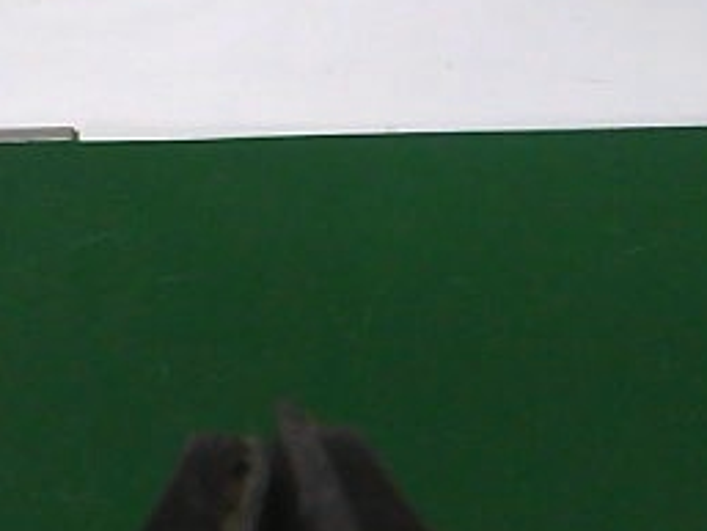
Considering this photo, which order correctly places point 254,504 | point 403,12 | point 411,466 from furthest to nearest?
point 403,12 > point 411,466 > point 254,504

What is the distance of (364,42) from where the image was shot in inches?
20.47

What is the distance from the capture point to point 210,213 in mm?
367

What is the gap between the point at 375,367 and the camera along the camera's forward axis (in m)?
0.340

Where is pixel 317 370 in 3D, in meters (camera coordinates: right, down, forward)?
(-0.009, 0.026, 0.338)

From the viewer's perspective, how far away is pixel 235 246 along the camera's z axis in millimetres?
360

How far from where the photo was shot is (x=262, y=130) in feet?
1.593

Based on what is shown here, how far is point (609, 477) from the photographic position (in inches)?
12.85

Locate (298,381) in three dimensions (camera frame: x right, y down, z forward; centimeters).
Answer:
(-1.4, 2.9, 33.5)

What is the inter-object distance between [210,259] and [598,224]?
107 mm

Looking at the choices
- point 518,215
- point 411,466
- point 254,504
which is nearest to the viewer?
point 254,504

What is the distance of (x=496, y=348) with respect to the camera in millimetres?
347

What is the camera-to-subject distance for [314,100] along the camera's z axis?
0.498 metres

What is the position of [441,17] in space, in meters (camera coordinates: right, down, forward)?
(0.035, -0.098, 0.533)

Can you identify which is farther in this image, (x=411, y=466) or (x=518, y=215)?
(x=518, y=215)

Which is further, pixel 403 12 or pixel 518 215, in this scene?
pixel 403 12

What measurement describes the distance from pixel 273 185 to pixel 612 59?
20.1 centimetres

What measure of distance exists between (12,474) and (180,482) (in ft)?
0.707

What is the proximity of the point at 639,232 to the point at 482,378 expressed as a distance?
0.069 m

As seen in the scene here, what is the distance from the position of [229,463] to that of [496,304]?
0.824ft

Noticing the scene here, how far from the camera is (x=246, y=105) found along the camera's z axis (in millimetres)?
492

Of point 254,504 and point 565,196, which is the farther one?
point 565,196

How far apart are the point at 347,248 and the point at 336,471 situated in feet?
0.838
